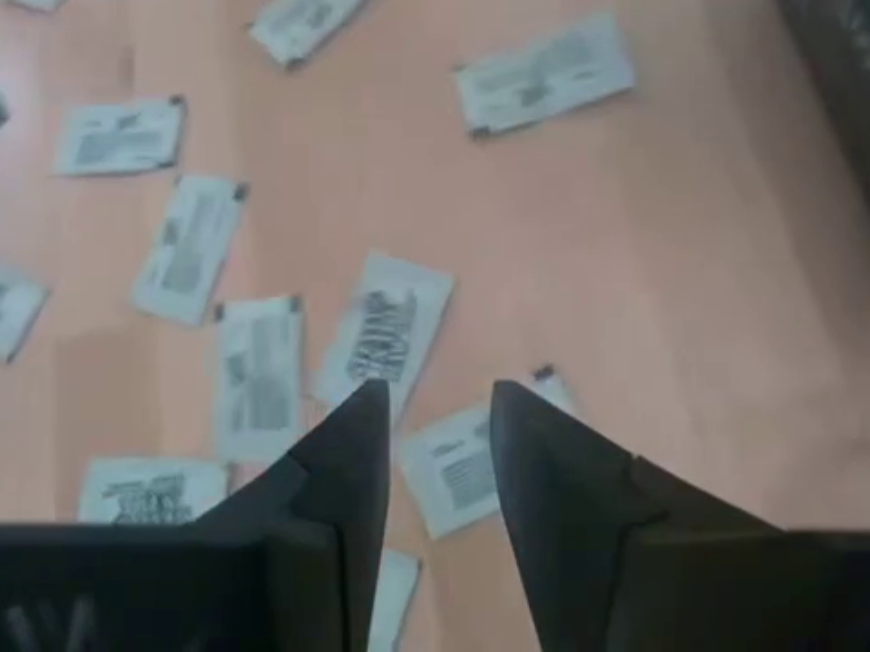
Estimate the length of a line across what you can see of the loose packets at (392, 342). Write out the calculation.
Real size: about 3.5 cm
Edges: (340, 322), (426, 356)
Size in pixels = sqrt((426 - 340)^2 + (356 - 322)^2) = 92 px
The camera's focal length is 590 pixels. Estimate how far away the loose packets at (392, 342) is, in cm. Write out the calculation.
Depth = focal length * real size / size in pixels = 590 * 3.5 / 92 = 22.4 cm
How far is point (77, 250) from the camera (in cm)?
25.5
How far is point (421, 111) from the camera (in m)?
0.24
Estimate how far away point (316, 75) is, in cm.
25.0
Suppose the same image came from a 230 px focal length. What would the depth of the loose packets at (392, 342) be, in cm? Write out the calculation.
Depth = focal length * real size / size in pixels = 230 * 3.5 / 92 = 8.8 cm
